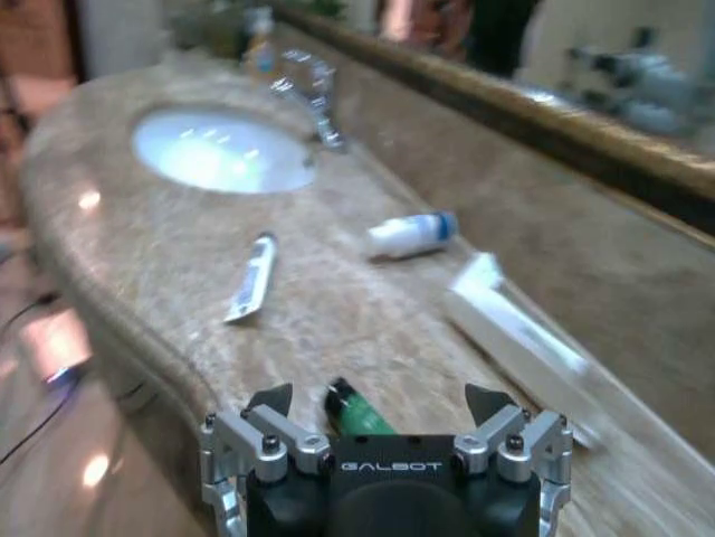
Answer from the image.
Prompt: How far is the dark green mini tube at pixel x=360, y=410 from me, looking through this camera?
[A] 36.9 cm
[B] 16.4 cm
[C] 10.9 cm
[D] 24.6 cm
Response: D

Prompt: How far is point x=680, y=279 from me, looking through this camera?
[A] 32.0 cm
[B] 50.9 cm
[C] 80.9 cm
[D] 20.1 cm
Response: A

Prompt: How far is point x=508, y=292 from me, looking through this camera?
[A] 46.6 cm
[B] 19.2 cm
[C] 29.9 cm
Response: A

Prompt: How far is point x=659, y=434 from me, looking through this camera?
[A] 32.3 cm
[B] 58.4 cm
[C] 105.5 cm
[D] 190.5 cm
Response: A

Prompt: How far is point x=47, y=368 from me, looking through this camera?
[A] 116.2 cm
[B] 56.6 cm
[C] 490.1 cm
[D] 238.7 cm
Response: A

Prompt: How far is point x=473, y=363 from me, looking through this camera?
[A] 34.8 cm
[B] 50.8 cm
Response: A

